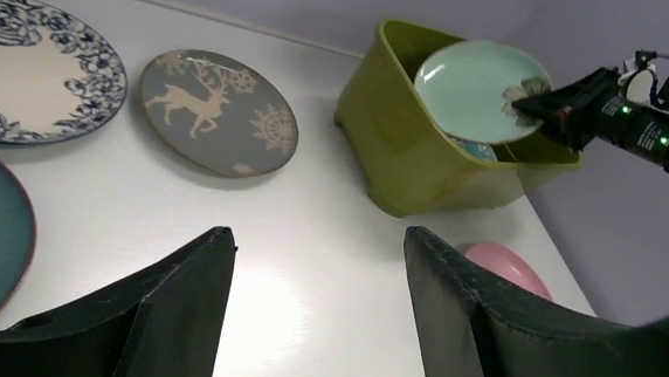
If the image were flipped top to bottom before planning, on which side, left or right, would the blue-white floral plate seen at [42, 79] appear?
Left

In normalised coordinates running from -1 at the left edge to +1 at the right edge, is the pink plate seen at [494, 256]'s horizontal coordinate positive or negative?
Positive

If this photo were rotated a quarter turn clockwise, which part would the pink plate seen at [494, 256] end up in, top or bottom?
Bottom

